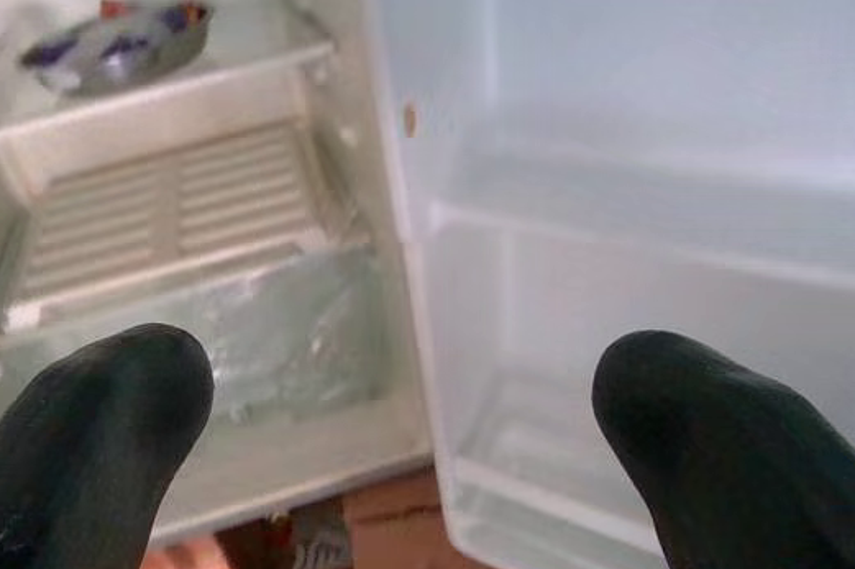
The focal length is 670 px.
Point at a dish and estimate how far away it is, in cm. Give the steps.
Location: (115, 40)
Edges: (34, 72), (214, 12)
Apparent size = sqrt((214 - 34)^2 + (72 - 12)^2) = 190 px
Actual size: about 14.4 cm
Depth = focal length * actual size / apparent size = 670 * 14.4 / 190 = 50.8 cm
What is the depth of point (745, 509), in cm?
6.9
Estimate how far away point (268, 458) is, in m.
0.728
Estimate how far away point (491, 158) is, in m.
0.371
